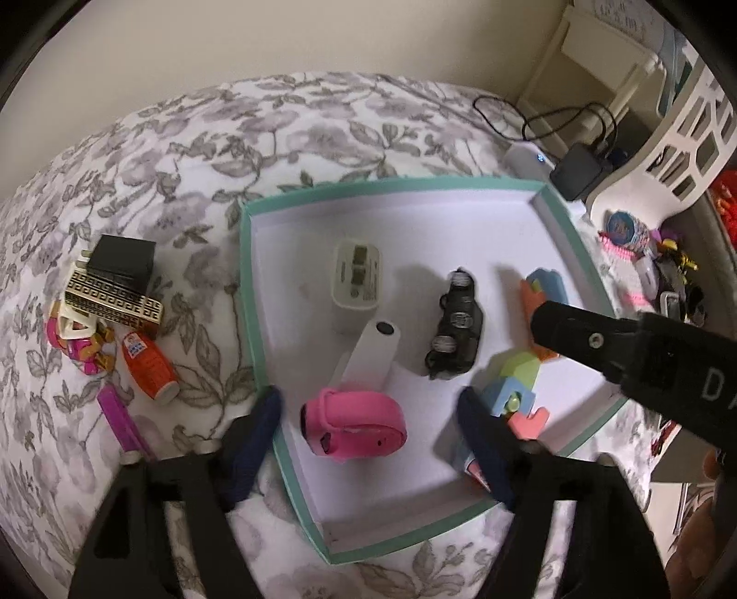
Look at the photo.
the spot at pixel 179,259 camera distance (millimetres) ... 182
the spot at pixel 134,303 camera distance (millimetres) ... 143
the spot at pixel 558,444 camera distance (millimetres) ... 166
